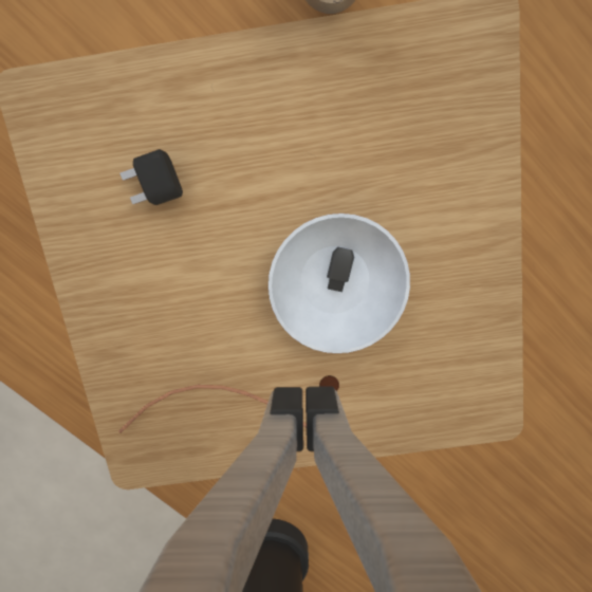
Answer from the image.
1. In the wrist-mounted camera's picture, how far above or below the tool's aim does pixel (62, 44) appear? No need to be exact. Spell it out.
Up by twenty-two centimetres
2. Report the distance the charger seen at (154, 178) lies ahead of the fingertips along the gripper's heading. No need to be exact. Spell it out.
Nineteen centimetres
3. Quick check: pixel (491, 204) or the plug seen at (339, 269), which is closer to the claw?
The plug seen at (339, 269)
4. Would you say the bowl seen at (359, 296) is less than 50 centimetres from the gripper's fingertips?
Yes
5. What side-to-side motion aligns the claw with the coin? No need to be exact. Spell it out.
Right by three centimetres
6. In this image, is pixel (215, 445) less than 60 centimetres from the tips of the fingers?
Yes
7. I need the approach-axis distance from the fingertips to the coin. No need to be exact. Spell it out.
Twenty-two centimetres
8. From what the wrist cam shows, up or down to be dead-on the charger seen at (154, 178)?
Up
